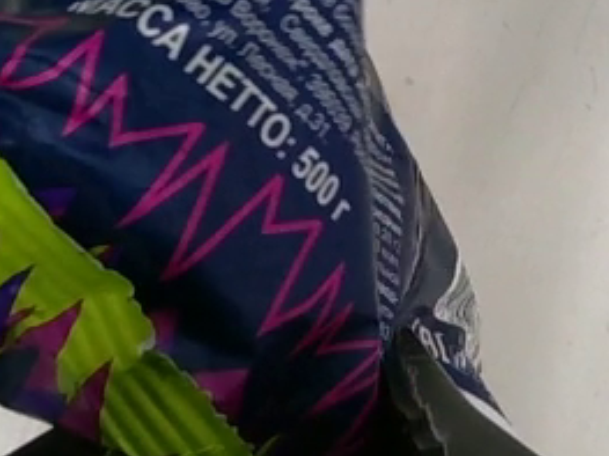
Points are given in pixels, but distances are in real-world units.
Question: How far apart, point to point, are the point at (237, 422) and the point at (501, 12)?
Answer: The real-world distance between the point at (237, 422) and the point at (501, 12) is approximately 26.8 cm.

Question: Depth of the point at (392, 413) from the viewer?
Answer: The camera's distance to the point at (392, 413) comes out to 11.4 cm.

Question: How do the point at (501, 12) and the point at (200, 126) compare, which is closer to the camera?
Answer: Comparing how far the point at (501, 12) and the point at (200, 126) are from the camera, the nearer is the point at (200, 126).

Question: how far away is the point at (355, 434) from the camera in this shot
Answer: The scene depth at the point at (355, 434) is 10.6 cm.

Question: So is the point at (237, 422) further from the camera than 6 cm, would you say? Write 1 for yes and 0 for no.
Answer: 1

Question: How far into the scene is the point at (265, 221), counting from the camera?
Answer: The point at (265, 221) lies at roughly 9.3 cm from the camera.

Question: Depth reading at the point at (98, 399)?
Answer: From the viewpoint of this photo, the point at (98, 399) is 8.8 cm away.

